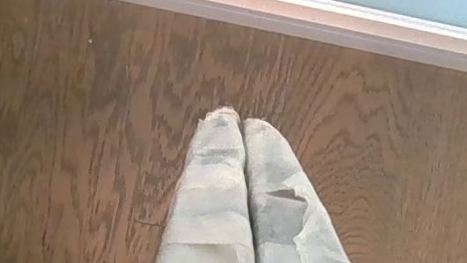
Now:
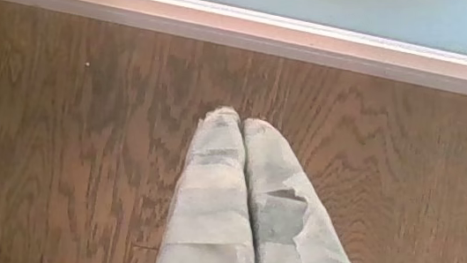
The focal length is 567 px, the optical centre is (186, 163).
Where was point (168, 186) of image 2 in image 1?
[171, 163]
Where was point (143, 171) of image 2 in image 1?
[145, 148]
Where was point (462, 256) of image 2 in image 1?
[464, 233]
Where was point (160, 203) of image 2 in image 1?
[163, 180]
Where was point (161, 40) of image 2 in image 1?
[164, 17]
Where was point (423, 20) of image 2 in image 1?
out of view
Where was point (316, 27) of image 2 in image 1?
[319, 1]
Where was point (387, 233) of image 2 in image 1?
[389, 210]
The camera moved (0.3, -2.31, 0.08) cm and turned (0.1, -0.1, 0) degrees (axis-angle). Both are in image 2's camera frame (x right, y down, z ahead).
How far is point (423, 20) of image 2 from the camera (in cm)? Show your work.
Match in image 1: out of view, so can't triangulate
Estimated depth ≈ 43.4 cm
